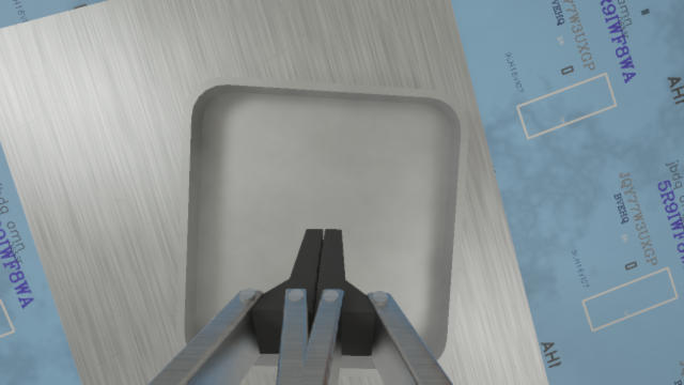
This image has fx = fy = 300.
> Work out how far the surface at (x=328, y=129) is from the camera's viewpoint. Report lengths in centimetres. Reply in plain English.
It's roughly 22.5 cm from the lens.
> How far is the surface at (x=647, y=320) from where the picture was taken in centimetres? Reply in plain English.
That's 24.5 cm.
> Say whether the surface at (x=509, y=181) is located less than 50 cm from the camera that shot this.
Yes
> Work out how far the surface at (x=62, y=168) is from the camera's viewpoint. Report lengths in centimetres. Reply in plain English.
22.2 cm, roughly.
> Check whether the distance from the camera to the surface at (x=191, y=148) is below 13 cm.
No
